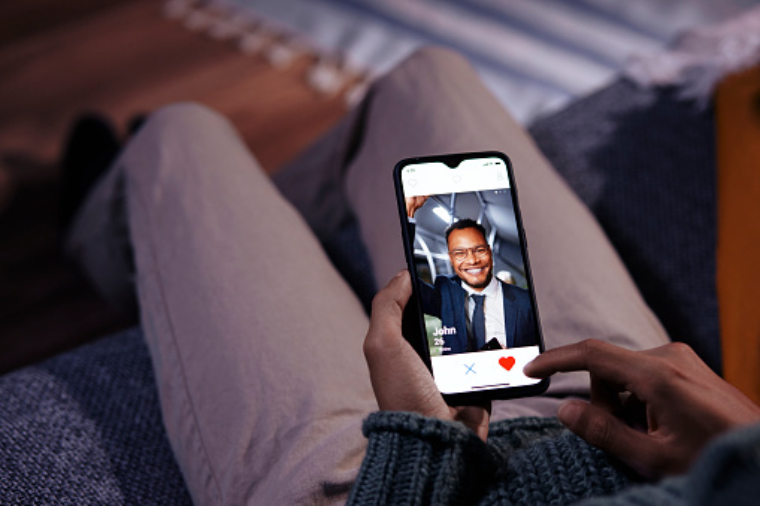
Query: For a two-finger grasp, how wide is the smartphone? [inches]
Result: To grasp the smartphone, the gripper must open about 2.8 inches.
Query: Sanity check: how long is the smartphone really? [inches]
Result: The maximum extent of the smartphone is roughly 5.9 inches.
